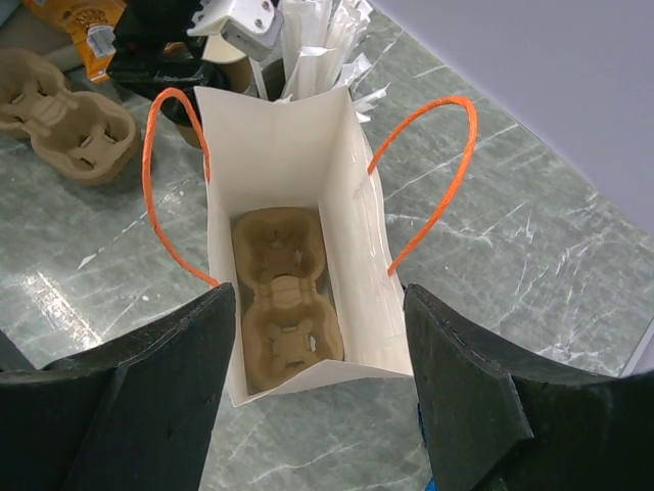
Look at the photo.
closest between the white paper bag at <271, 143> and pixel <78, 465>: pixel <78, 465>
depth of pixel <346, 151>: 318 mm
measured depth of pixel <236, 163>: 356 mm
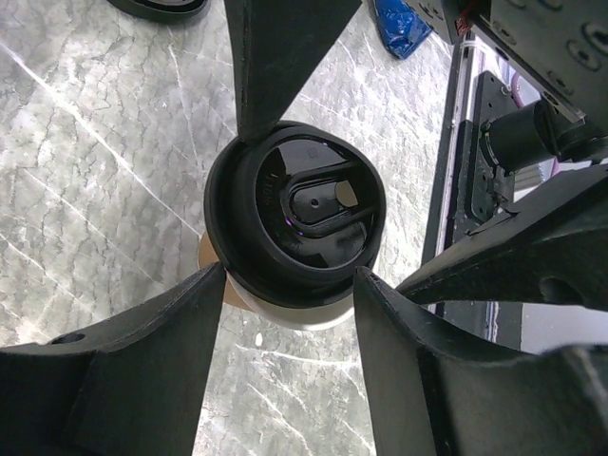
closest between the cup at <285, 318> and pixel <59, 239>: the cup at <285, 318>
depth of pixel <273, 386>: 252 mm
measured depth of pixel <152, 337>: 81 mm
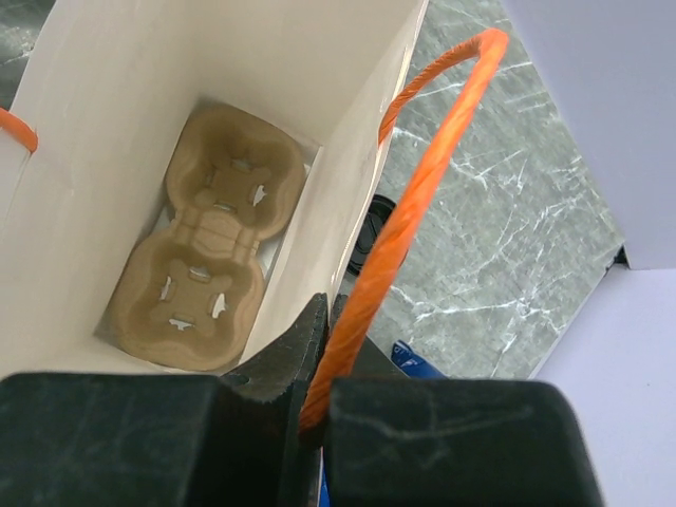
closest between the brown cup carrier at <211, 238> and the white paper bag at <105, 127>: the white paper bag
depth of pixel <335, 23>: 213 mm
measured depth of pixel <649, 214>: 614 mm
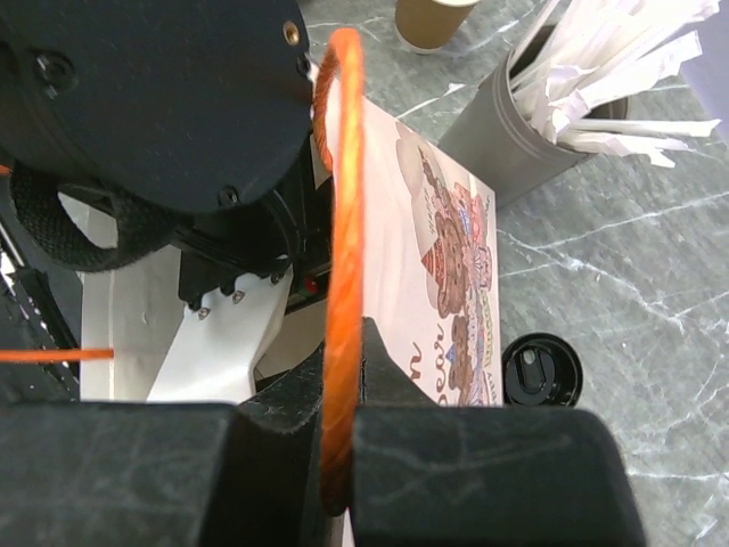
closest between pixel <254, 60> and pixel <101, 284>: pixel <254, 60>
depth of pixel <688, 468>: 475 mm
measured depth of pixel <527, 327>: 464 mm
